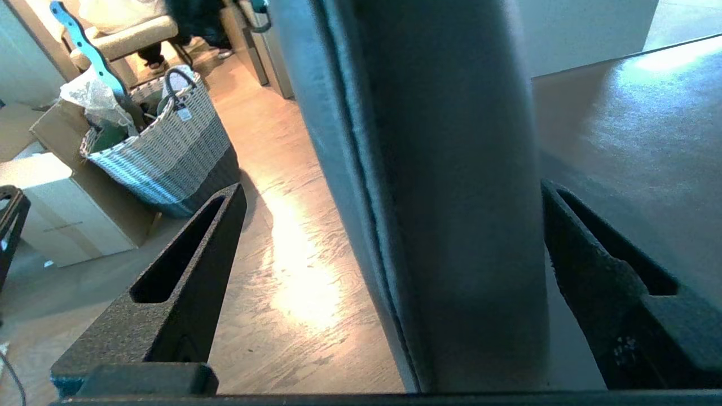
Depth to pixel [79, 87], please. Use centimetres. No need to be exact. Reply in plain English. Looking through the camera, pixel [79, 87] is about 105 cm away.
need distance pixel [128, 255] to pixel [53, 284]
Use centimetres. No need to be exact. Reply in plain English. The distance separating pixel [128, 255] and pixel [53, 284] is roughly 24 cm.
please estimate depth for pixel [218, 151]
Use centimetres. No need to be exact. Reply in plain English. In camera coordinates, pixel [218, 151] has a depth of 126 cm.
